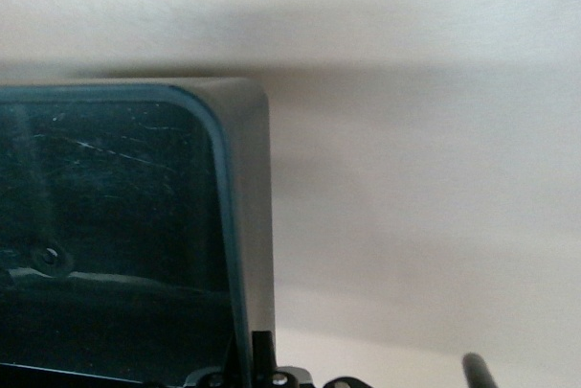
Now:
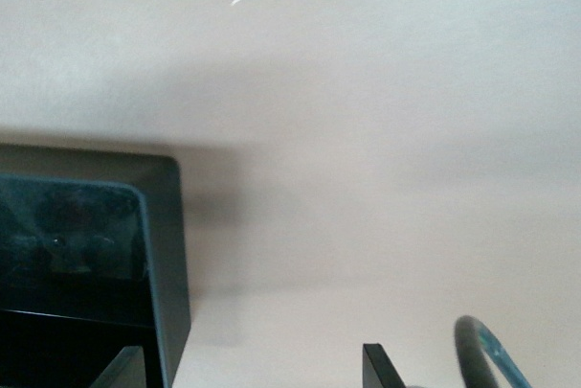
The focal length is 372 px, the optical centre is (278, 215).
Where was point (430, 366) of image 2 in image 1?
[319, 365]
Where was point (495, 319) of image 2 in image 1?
[388, 335]
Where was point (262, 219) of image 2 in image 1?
hidden
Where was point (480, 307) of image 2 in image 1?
[375, 319]
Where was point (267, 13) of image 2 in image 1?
out of view
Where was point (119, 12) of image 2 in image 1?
out of view
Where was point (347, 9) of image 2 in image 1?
out of view
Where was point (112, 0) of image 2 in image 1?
out of view
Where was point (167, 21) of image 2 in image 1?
out of view
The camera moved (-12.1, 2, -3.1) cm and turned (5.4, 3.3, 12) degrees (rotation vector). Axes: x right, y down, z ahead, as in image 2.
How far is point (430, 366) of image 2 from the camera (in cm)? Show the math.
In image 1: (319, 365)
Lens distortion: small
Without the rotation = (319, 365) rotated by (-5.4, -3.3, -12) degrees = (334, 396)
Shift in x = 334 - 430 = -96 px
Pixels from centre = 334 - 278 = 56 px
Depth = (focal length * move right - pixels from centre * move ahead) / shift = (372 * (-12.1) - 56 * (-3.1)) / (-96) = (-4501.2 - (-173.6)) / (-96) = -4327.6 / (-96) = 45.1 cm
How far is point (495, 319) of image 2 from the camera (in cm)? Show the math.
In image 1: (388, 335)
Lens distortion: small
Without the rotation = (388, 335) rotated by (-5.4, -3.3, -12) degrees = (395, 348)
Shift in x = 395 - 495 = -100 px
Pixels from centre = 395 - 278 = 117 px
Depth = (focal length * move right - pixels from centre * move ahead) / shift = (372 * (-12.1) - 117 * (-3.1)) / (-100) = (-4501.2 - (-362.7)) / (-100) = -4138.5 / (-100) = 41.4 cm
